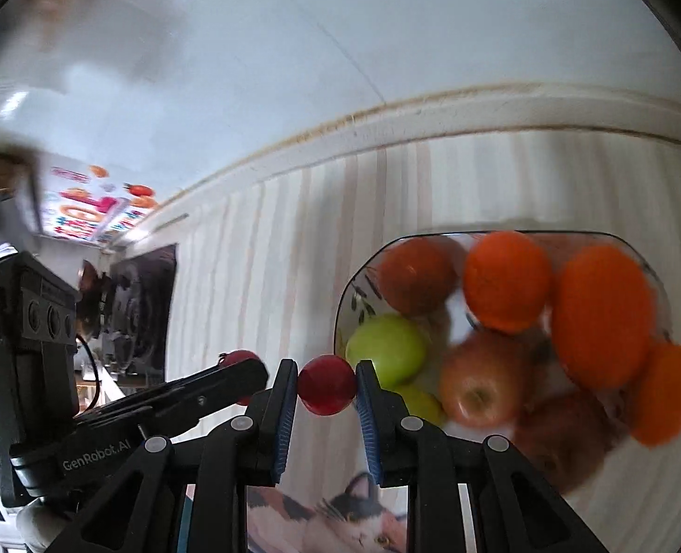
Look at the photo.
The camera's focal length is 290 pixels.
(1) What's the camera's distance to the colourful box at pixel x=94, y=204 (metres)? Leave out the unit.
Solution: 0.454
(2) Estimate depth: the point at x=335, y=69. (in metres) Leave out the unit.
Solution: 0.194
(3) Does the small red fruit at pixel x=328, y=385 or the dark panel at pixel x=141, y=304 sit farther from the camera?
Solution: dark panel
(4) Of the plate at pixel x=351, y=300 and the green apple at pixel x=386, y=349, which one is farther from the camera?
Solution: plate
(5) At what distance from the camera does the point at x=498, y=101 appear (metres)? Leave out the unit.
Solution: 0.183
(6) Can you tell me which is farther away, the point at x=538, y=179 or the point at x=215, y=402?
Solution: point at x=538, y=179
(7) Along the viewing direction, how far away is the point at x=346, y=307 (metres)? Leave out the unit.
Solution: 0.239
